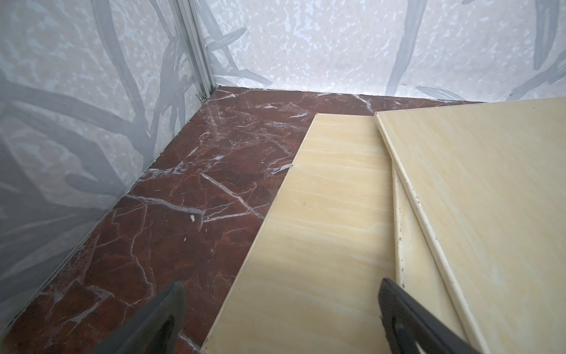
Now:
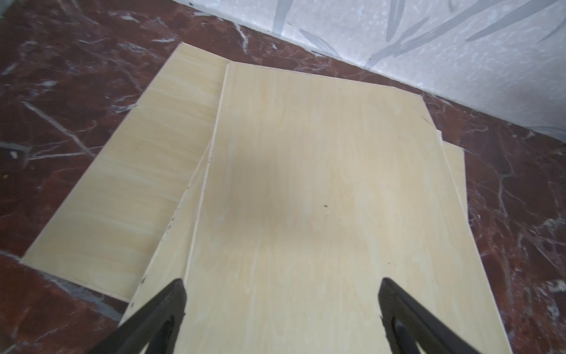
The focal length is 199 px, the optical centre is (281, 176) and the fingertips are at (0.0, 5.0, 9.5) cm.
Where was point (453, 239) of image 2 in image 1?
out of view
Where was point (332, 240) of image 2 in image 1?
out of view
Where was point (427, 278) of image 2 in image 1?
out of view
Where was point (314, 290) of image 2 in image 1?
out of view
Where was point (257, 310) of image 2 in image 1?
out of view
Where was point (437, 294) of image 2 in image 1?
out of view
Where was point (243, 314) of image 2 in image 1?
out of view
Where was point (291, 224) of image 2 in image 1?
out of view
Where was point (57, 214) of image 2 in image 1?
[236, 283]
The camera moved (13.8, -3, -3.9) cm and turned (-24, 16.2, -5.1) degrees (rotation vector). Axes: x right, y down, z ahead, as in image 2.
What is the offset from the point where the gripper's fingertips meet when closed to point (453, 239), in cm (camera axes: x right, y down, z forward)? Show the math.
Match in image 1: out of view, so can't triangulate
Depth by eye ≈ 22.3 cm
Right of the camera ≈ 19.4 cm
Down from the camera ≈ 6.7 cm
From the fingertips = (right, down, depth) - fingertips = (19.4, 6.7, 22.3) - (0.0, 5.0, 9.5) = (19.4, 1.7, 12.8) cm
Between the fingers? no
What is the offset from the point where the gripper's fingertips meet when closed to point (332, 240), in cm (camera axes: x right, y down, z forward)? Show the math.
Match in image 1: out of view, so can't triangulate
Depth by eye ≈ 20.6 cm
Right of the camera ≈ 5.3 cm
Down from the camera ≈ 6.3 cm
From the fingertips = (right, down, depth) - fingertips = (5.3, 6.3, 20.6) - (0.0, 5.0, 9.5) = (5.3, 1.3, 11.1) cm
Between the fingers? no
